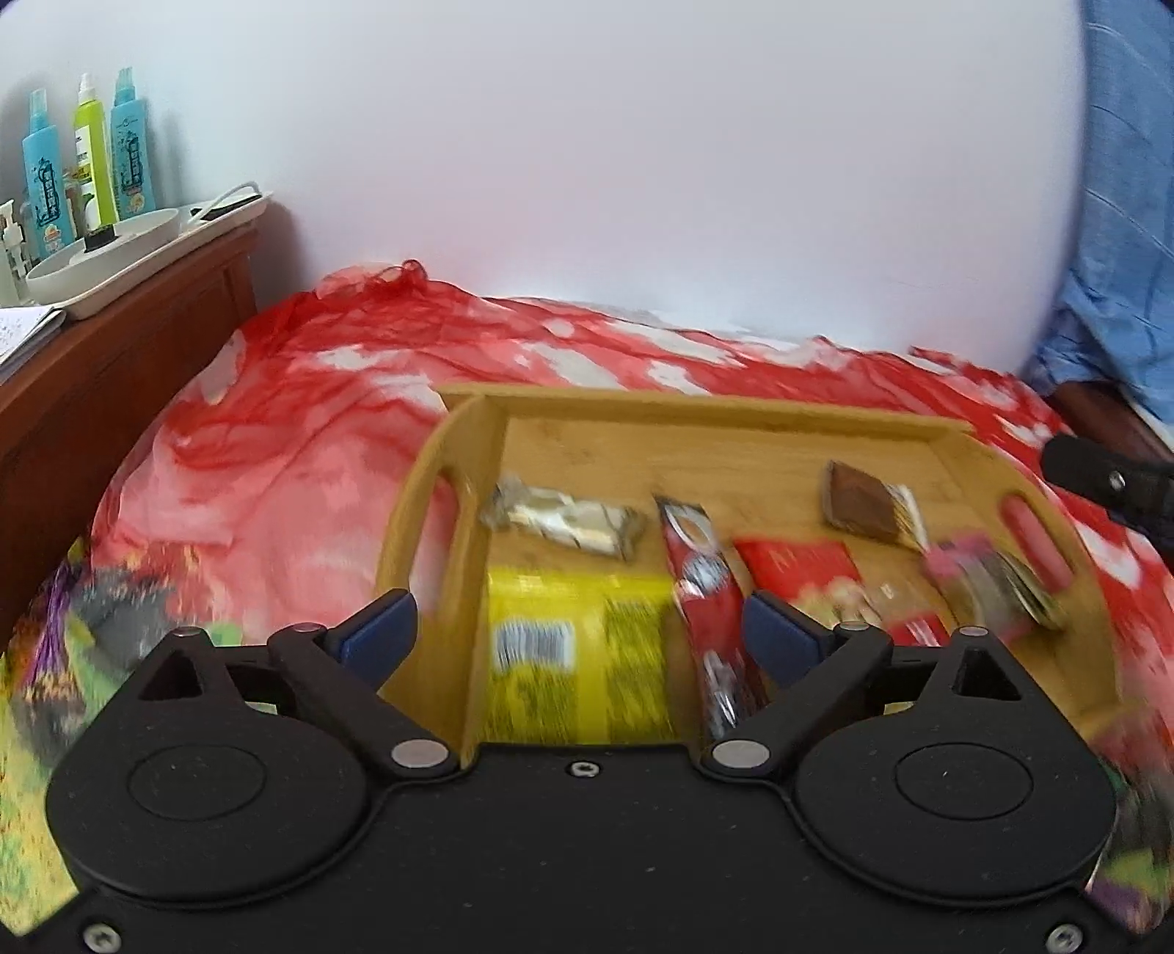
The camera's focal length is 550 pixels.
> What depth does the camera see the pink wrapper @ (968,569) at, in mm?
218 mm
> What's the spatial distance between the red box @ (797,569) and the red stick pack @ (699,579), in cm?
4.1 cm
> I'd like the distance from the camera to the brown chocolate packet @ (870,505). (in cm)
26.5 cm
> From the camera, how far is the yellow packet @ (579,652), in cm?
19.0 cm
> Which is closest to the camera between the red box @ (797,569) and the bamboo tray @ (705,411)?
The red box
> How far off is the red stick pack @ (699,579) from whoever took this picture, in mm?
219 mm
